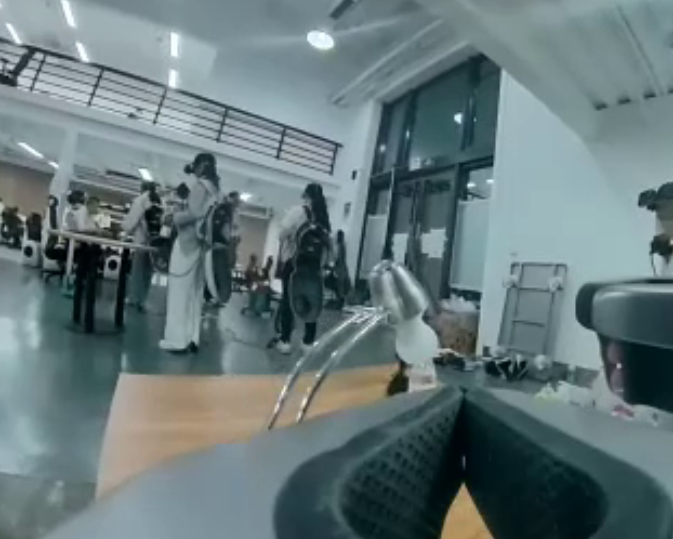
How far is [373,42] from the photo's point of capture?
196.72 inches

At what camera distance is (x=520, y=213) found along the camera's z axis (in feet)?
10.100

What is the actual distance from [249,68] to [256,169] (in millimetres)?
1993

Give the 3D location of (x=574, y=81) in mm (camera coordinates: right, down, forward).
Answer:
(1883, -1605, 1943)

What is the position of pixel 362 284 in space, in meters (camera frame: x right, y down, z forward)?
(0.464, 0.282, 6.110)

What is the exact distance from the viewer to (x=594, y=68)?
1707mm

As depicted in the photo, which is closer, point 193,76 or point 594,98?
point 594,98

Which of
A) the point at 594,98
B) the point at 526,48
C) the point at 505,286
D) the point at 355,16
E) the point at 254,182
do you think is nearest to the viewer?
the point at 526,48

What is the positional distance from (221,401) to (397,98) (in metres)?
6.514

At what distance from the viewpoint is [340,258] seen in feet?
20.457

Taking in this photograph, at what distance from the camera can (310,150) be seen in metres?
6.737

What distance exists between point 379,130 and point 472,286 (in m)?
3.948

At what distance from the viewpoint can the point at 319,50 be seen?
558.3 centimetres

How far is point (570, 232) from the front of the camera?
2.531 metres

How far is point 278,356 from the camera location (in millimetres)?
2927

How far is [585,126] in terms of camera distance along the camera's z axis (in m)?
2.190

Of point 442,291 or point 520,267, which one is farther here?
point 442,291

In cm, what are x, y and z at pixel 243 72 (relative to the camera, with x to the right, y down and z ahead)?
(-201.0, -368.1, 595.1)

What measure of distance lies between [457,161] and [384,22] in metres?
2.619

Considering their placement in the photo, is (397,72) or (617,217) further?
(397,72)

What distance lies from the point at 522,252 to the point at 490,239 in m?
0.489

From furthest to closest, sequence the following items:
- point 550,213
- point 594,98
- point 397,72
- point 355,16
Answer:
point 397,72
point 355,16
point 550,213
point 594,98

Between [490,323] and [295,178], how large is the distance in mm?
4897
